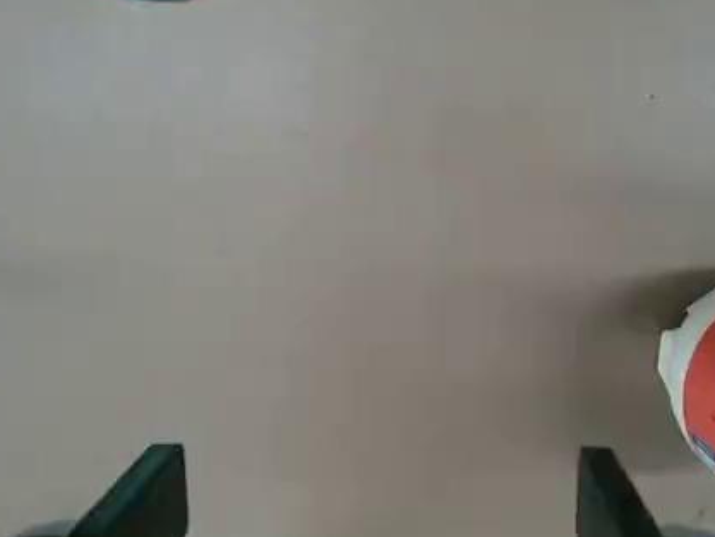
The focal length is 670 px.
Where along the depth axis is pixel (338, 258), counting from the camera in mm? Digits only.
605
Who's closer to the camera, pixel (664, 205) or pixel (201, 429)?
pixel (664, 205)
Estimate depth: pixel (167, 433). I need it in mm. Digits only.
661
Could you tell me how far apart pixel (201, 429) and pixel (216, 362) really are in mm? Digits only.
70
Where along the depth axis is pixel (216, 362), counting from the camera in mm? Digits only.
640
Let me know the depth of pixel (263, 282). I need it in mm. Digits only.
618
What depth does the camera see pixel (105, 62) at in mm? Digits only.
591
